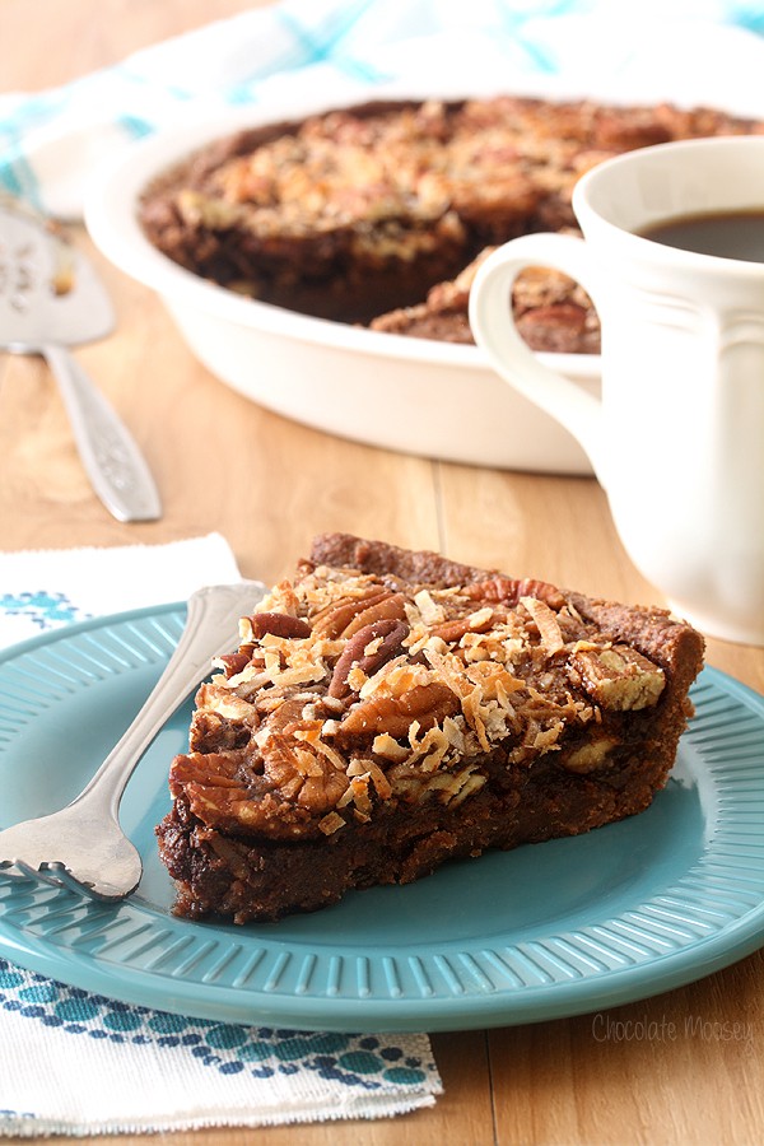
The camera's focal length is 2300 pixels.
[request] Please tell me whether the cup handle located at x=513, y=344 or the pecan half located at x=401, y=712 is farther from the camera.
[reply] The cup handle is deeper.
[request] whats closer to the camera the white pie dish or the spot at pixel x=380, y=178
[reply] The closer one is the white pie dish.
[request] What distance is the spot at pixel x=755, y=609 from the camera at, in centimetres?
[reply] 52.8 centimeters from the camera.
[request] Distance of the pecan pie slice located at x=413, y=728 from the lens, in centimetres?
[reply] Maybe 43.5 centimeters.
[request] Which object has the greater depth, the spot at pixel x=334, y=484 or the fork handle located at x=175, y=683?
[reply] The spot at pixel x=334, y=484 sits farther back.
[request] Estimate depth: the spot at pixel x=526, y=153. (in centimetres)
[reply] Somewhere near 74.6 centimeters.
